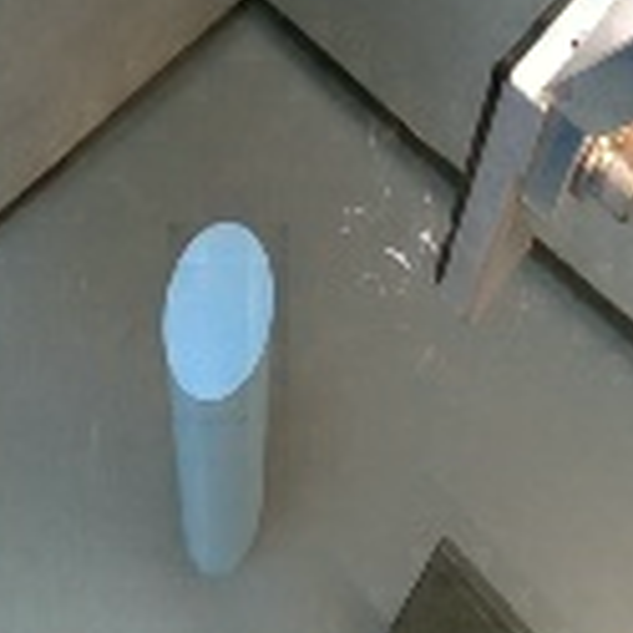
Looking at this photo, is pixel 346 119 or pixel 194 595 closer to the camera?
pixel 194 595

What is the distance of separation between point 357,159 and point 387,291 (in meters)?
0.06

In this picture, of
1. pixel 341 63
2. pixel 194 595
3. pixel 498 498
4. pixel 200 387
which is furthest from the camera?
pixel 341 63

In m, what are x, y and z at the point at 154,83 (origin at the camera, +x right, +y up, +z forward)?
(-0.079, 0.085, 0.377)

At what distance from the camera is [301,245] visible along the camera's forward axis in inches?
13.59

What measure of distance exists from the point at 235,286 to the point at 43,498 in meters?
0.12

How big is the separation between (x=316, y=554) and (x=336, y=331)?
0.232ft

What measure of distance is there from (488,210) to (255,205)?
0.24 m

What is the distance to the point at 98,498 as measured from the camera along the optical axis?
29.1 centimetres

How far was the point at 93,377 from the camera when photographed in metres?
0.31

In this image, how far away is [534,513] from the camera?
0.30 m

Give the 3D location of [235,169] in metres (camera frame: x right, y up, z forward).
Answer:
(-0.037, 0.050, 0.359)

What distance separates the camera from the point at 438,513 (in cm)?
30.2

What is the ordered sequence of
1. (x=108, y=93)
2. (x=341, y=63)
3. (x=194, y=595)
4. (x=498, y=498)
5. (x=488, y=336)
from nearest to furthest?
1. (x=194, y=595)
2. (x=498, y=498)
3. (x=488, y=336)
4. (x=108, y=93)
5. (x=341, y=63)

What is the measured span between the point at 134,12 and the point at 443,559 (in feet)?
0.75

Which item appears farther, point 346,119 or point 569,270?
point 346,119

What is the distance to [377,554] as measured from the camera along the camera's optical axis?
29.4cm

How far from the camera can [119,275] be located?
0.33 meters

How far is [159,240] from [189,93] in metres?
0.07

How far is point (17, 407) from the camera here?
30.2 cm

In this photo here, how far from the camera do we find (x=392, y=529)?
11.73 inches

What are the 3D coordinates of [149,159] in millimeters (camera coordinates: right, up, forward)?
(-77, 54, 357)

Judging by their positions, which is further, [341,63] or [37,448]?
[341,63]
